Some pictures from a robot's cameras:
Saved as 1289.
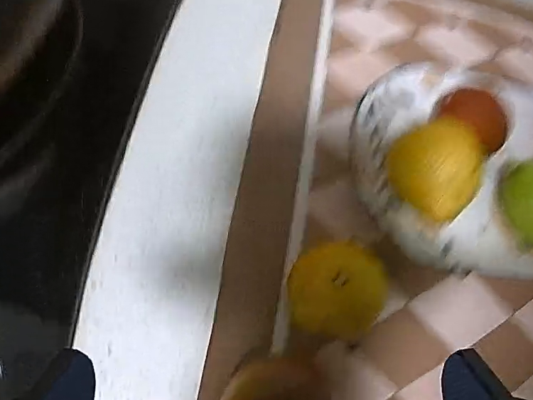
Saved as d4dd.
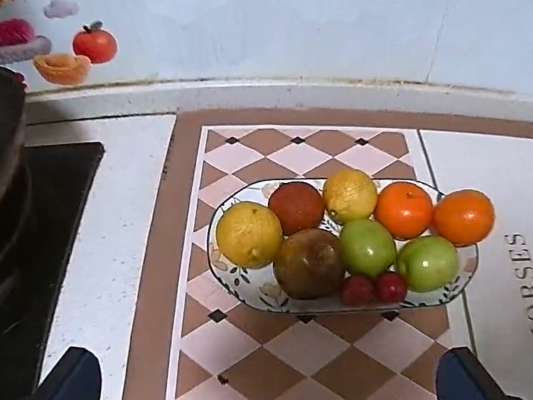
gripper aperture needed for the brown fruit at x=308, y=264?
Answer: The brown fruit at x=308, y=264: about 6.2 centimetres.
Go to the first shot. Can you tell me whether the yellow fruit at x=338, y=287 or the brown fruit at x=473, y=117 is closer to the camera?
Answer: Looks like the yellow fruit.
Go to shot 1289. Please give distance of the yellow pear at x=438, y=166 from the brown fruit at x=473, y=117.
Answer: Somewhere around 5.9 centimetres.
